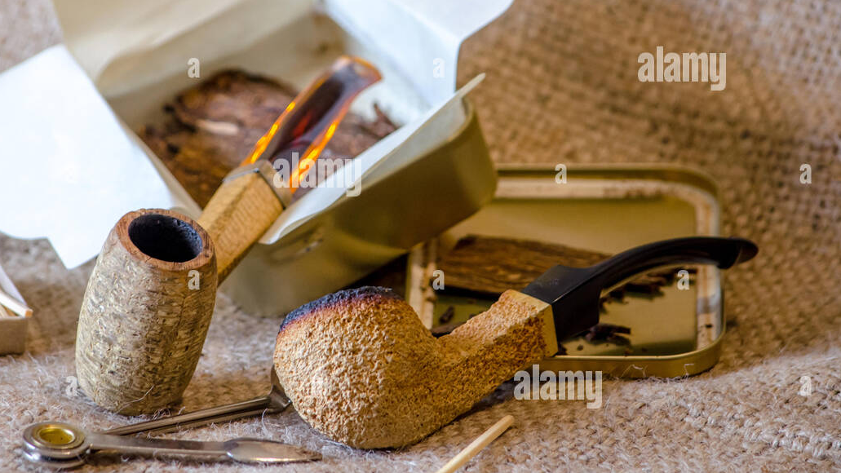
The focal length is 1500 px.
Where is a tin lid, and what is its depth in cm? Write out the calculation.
Pixel: (599, 231)
Edge pixels: (413, 250), (719, 284)
Span in the image = sqrt((719 - 413)**2 + (284 - 250)**2) = 308 px
True span ~ 9.5 cm
Distance = focal length * true span / span in the image = 1500 * 9.5 / 308 = 46.3 cm
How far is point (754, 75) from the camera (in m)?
0.50
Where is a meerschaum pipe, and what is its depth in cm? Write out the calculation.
Pixel: (452, 372)
Edge pixels: (291, 397), (753, 245)
Span in the image = sqrt((753 - 291)**2 + (397 - 245)**2) = 486 px
True span ~ 12.4 cm
Distance = focal length * true span / span in the image = 1500 * 12.4 / 486 = 38.3 cm
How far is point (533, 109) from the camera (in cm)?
53.4
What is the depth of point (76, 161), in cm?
44.8
